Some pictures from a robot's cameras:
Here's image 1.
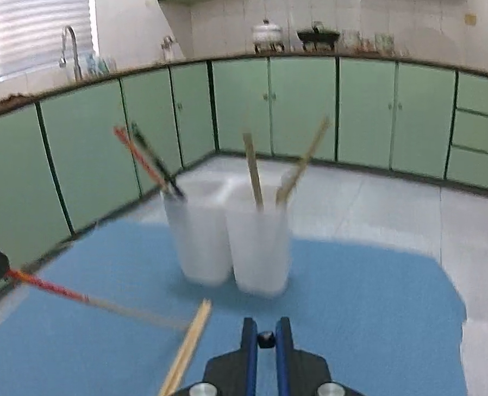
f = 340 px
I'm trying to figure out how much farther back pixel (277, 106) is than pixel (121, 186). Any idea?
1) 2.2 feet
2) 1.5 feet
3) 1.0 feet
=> 2
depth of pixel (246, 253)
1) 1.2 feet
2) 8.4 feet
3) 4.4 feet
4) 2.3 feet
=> 1
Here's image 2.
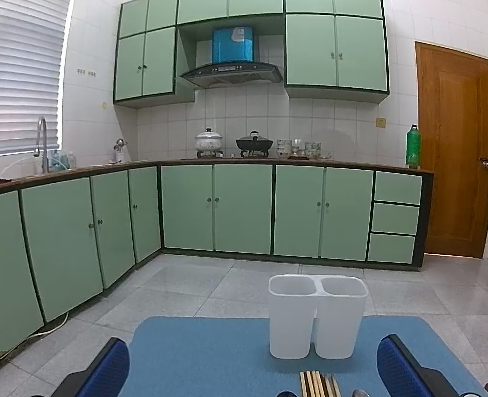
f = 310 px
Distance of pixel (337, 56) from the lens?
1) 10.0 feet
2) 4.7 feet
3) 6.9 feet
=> 3
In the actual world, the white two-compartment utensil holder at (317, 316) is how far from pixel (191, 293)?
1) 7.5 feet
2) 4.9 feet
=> 2
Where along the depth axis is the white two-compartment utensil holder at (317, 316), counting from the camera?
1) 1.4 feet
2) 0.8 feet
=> 1
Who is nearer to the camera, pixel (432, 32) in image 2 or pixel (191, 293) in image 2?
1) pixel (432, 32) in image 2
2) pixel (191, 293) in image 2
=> 2
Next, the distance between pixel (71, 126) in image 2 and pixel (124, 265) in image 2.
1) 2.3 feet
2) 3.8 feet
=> 2
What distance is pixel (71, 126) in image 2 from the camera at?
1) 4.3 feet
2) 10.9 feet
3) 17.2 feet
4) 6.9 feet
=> 4
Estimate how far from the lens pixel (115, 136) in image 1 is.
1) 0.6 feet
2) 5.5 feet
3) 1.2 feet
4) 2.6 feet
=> 2
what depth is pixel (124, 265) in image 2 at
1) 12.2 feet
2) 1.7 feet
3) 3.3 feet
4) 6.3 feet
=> 4
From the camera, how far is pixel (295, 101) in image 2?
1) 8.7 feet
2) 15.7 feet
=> 1
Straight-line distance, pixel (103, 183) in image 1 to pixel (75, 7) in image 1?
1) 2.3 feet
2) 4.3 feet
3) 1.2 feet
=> 2
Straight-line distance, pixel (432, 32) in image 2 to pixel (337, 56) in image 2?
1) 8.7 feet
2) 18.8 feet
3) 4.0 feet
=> 3
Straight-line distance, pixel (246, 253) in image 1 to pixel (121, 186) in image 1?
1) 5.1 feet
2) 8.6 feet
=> 1
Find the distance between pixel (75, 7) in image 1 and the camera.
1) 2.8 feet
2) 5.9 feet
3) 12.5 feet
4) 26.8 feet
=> 2
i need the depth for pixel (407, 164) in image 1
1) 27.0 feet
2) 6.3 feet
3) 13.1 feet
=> 2
